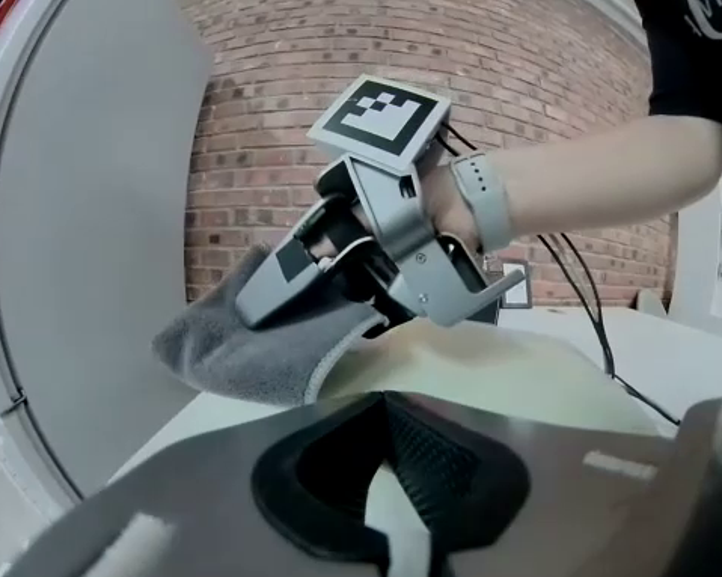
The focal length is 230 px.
i need the depth for the spot at pixel (434, 231)
Round it. Use a full sentence. The distance from the camera to the spot at pixel (434, 231) is 13 centimetres.
is the spot at pixel (333, 119) further away than 20 centimetres from cam
(Y/N) N
Need the camera-distance difference: the spot at pixel (181, 267) minus the spot at pixel (475, 175). Round it. Use a full sentence. How much farther the spot at pixel (181, 267) is than the spot at pixel (475, 175) from the camera: 46 centimetres.
How far is it from the spot at pixel (520, 130) over to the spot at pixel (475, 175)? Round it. Use a full sentence. A straight line from the spot at pixel (520, 130) to the spot at pixel (475, 175) would be 77 centimetres long.
distance from camera to the spot at pixel (544, 303)? Round it. Use a full sentence. Along the camera's viewing axis, the spot at pixel (544, 303) is 65 centimetres out.
